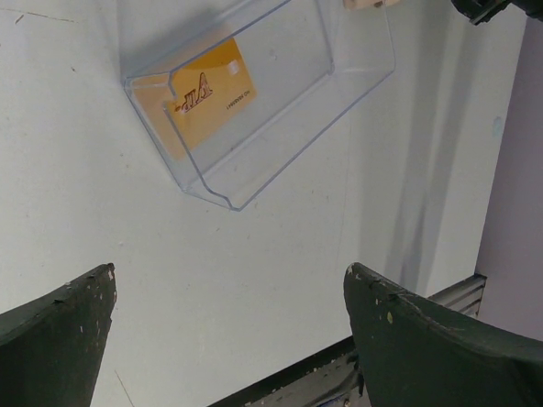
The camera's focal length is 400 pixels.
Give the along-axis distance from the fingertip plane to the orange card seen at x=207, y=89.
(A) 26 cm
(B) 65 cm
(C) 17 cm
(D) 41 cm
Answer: C
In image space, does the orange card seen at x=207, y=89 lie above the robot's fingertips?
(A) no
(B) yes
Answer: B
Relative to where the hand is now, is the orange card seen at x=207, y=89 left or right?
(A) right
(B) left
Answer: B
